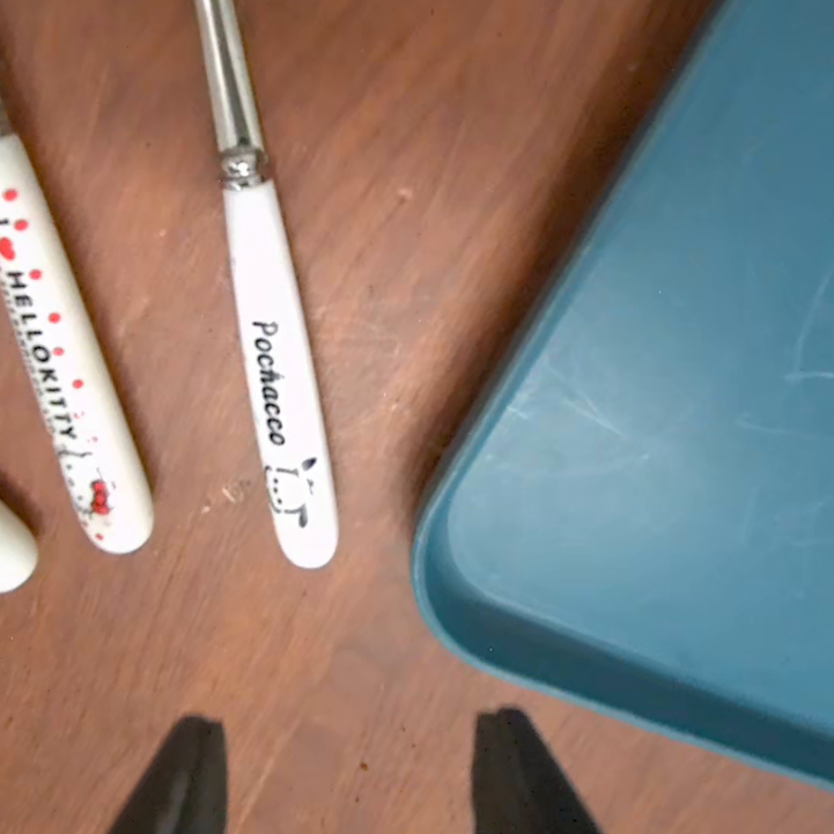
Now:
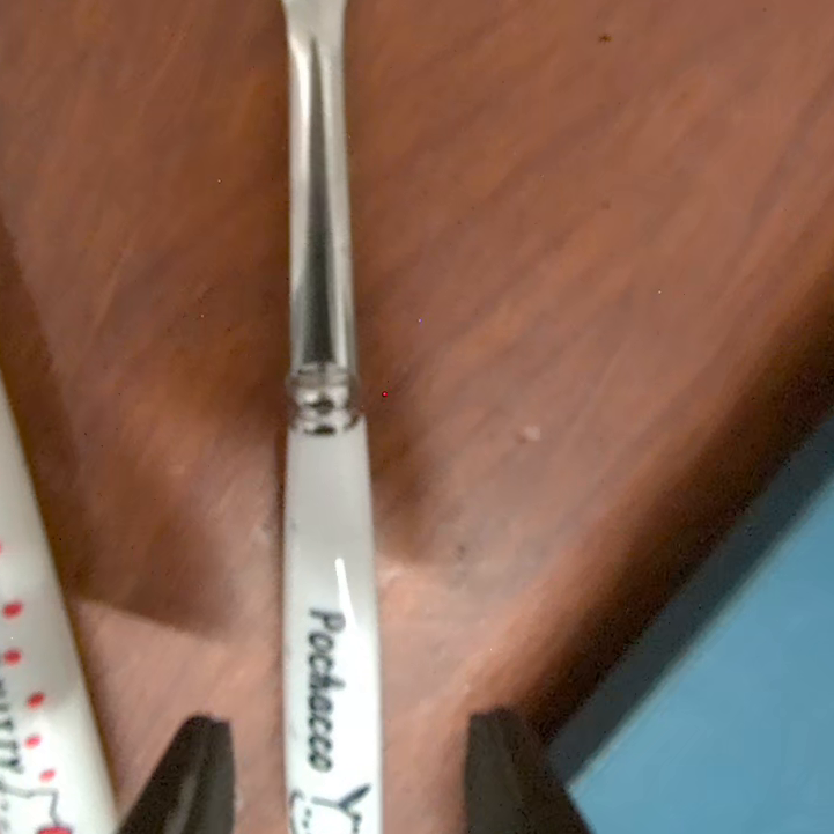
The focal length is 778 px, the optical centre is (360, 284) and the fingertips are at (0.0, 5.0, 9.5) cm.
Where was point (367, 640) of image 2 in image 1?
[298, 343]
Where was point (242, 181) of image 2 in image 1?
[170, 20]
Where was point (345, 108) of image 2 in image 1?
out of view
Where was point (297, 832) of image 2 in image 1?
[272, 498]
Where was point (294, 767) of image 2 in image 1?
[261, 444]
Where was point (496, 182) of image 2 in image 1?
[345, 3]
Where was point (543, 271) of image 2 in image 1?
[392, 67]
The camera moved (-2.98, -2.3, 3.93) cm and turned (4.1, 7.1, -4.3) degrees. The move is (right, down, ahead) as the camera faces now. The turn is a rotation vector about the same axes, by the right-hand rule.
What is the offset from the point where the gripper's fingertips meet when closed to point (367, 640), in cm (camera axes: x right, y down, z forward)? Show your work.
Match in image 1: (298, 343)
Lens distortion: small
Without the rotation = (298, 343) rotated by (-4.1, -7.1, 4.3) degrees = (192, 392)
Parallax in y = 392 - 640 = -248 px
Pixels from centre = 392 - 284 = 108 px
Depth = (focal length * move down - pixels from centre * move ahead) / parallax = (778 * (-2.3) - 108 * 3.93) / (-248) = (-1789.4 - 424.44) / (-248) = -2213.84 / (-248) = 8.9 cm
Right of the camera ≈ 0.1 cm
Down from the camera ≈ 3.8 cm
Offset = (right, down, depth) - fingertips = (0.1, 3.8, 8.9) - (0.0, 5.0, 9.5) = (0.1, -1.2, -0.6) cm
Between the fingers? maybe
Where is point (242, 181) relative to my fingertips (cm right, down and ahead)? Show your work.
Match in image 1: (170, 20)
Lens distortion: small
Without the rotation = (170, 20) rotated by (-4.1, -7.1, 4.3) degrees = (89, 55)
Parallax in x = 89 - 242 = -153 px
Pixels from centre = 89 - 360 = -271 px
Depth = (focal length * move right - pixels from centre * move ahead) / parallax = (778 * (-2.98) - (-271) * 3.93) / (-153) = (-2318.44 - (-1065.03)) / (-153) = -1253.41 / (-153) = 8.2 cm
Right of the camera = (x - centre x) * depth / focal length = (242 - 360) * 8.2 / 778 = -1.2 cm
Down from the camera = (y - centre y) * depth / focal length = (181 - 284) * 8.2 / 778 = -1.1 cm
Offset = (right, down, depth) - fingertips = (-1.2, -1.1, 8.2) - (0.0, 5.0, 9.5) = (-1.2, -6.1, -1.3) cm
Between the fingers? no
